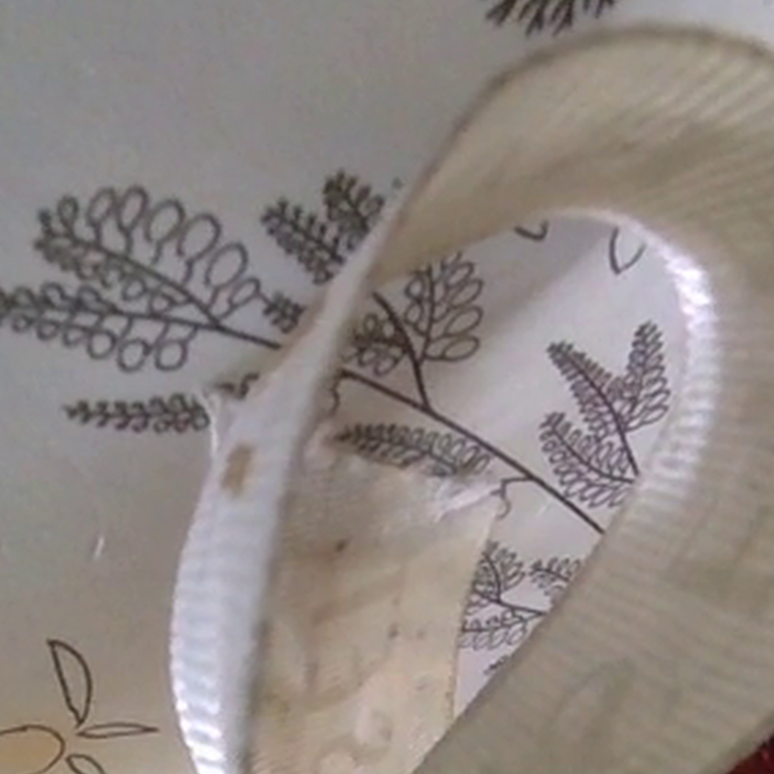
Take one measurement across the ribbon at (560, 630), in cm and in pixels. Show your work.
Real span ≈ 3.5 cm
Opposite edges: (263, 377), (725, 771)
Span in pixels = √((725 − 263)² + (771 − 377)²) = 607 px
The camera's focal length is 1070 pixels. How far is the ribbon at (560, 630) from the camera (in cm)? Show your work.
Depth = focal length × real span / span in pixels = 1070 × 3.5 / 607 = 6.2 cm
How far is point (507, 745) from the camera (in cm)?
7.0
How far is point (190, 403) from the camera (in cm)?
6.3
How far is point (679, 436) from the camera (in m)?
0.073
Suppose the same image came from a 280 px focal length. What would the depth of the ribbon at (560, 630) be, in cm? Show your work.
Depth = focal length × real span / span in pixels = 280 × 3.5 / 607 = 1.6 cm
